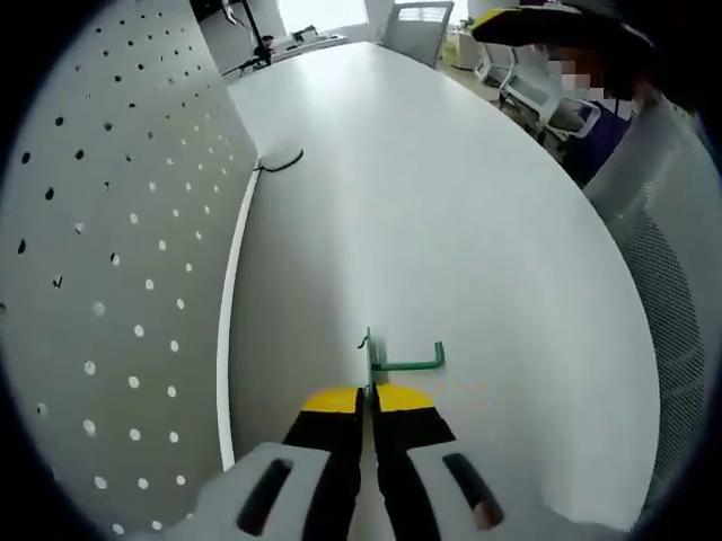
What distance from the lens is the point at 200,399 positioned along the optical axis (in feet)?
0.338

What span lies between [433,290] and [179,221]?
0.556ft

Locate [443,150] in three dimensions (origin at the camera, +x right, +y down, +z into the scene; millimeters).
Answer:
(83, -130, 214)

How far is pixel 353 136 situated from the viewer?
0.249 m

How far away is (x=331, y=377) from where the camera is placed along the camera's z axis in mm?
129

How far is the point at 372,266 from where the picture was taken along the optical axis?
0.160 meters

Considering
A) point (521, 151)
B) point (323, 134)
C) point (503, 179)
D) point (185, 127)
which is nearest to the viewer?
point (185, 127)

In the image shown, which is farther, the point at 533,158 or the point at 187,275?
the point at 533,158

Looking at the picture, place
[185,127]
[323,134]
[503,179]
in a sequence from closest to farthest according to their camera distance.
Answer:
[185,127]
[503,179]
[323,134]

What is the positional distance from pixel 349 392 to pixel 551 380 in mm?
122

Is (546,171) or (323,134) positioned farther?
(323,134)

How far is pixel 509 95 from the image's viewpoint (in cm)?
92.4

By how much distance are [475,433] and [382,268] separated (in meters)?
0.119

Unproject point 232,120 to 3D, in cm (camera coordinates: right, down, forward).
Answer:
(-14.0, -16.6, 18.6)

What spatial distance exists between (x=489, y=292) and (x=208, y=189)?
0.710ft

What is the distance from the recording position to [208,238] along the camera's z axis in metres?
0.147

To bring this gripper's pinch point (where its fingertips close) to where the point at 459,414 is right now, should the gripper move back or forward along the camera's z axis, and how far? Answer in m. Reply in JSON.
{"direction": "back", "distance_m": 0.017}

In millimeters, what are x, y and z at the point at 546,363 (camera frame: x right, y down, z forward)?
(113, 54, 108)

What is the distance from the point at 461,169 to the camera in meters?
0.196

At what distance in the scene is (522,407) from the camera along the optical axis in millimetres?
100

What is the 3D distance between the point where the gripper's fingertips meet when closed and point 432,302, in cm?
5.8

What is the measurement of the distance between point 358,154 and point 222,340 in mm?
214

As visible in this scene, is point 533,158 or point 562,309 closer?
point 562,309

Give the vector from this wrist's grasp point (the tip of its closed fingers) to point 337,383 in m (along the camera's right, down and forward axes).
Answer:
(-0.012, 0.011, 0.002)

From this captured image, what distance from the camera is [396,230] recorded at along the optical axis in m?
0.171

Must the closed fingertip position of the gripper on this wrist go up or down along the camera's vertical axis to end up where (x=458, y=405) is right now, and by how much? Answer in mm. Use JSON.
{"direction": "down", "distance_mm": 21}

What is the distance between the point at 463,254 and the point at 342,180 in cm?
12.7
